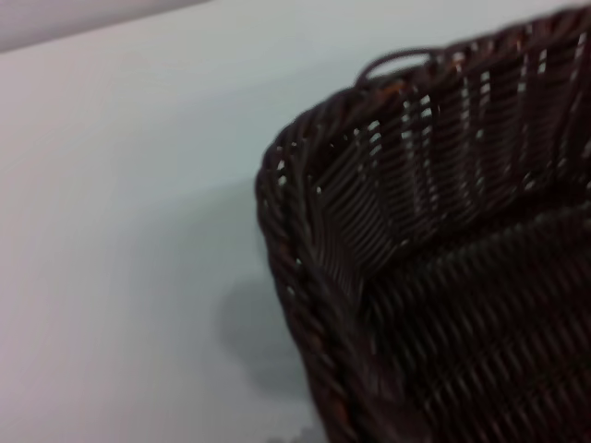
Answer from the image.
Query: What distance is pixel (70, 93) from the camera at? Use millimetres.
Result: approximately 416 millimetres
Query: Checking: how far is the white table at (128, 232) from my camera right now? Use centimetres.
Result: approximately 34.9 centimetres
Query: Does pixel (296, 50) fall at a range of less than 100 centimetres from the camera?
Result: yes
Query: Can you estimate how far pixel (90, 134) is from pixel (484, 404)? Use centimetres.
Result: approximately 30.2 centimetres
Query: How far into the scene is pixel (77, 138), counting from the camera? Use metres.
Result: approximately 0.392 metres
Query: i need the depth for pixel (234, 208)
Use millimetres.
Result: approximately 356 millimetres
